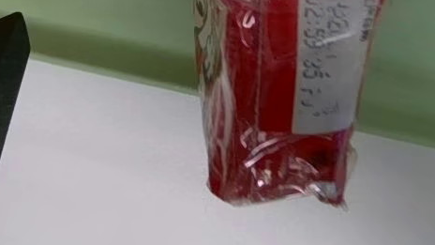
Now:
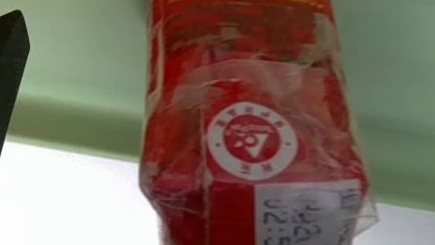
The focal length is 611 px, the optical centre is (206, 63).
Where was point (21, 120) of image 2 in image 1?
[68, 48]
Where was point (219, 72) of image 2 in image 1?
out of view
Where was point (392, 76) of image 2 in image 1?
[399, 19]
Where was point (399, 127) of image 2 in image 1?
[404, 69]
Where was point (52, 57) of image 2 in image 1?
out of view
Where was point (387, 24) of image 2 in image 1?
out of view
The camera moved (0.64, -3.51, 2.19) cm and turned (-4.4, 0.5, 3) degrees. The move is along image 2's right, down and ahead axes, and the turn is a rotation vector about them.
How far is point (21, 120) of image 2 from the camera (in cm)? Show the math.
Same point in image 1: (68, 48)
Lens distortion: small
With the camera's turn undone = (68, 48) rotated by (4.4, -0.5, -3) degrees = (60, 8)
Parallax in y = 8 - 120 = -112 px
Pixels from centre = 8 - 63 = -55 px
Depth = (focal length * move down - pixels from centre * move ahead) / parallax = (611 * (-3.51) - (-55) * 2.19) / (-112) = (-2144.61 - (-120.45)) / (-112) = -2024.16 / (-112) = 18.1 cm
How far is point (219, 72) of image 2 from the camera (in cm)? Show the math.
Same point in image 1: out of view, so can't triangulate
Depth by eye ≈ 9.1 cm
